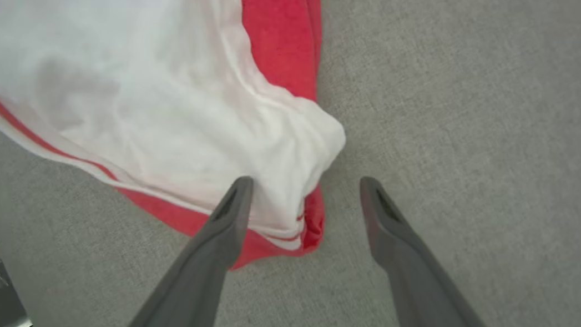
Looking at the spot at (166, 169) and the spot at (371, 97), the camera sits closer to the spot at (166, 169).
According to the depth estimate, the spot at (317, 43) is 14.9 cm from the camera.
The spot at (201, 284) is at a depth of 6.8 cm.
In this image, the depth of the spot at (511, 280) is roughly 14.8 cm.
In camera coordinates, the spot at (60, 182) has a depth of 16.1 cm.
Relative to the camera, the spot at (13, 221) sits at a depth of 16.3 cm.
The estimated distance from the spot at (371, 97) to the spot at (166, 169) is 11.5 cm.
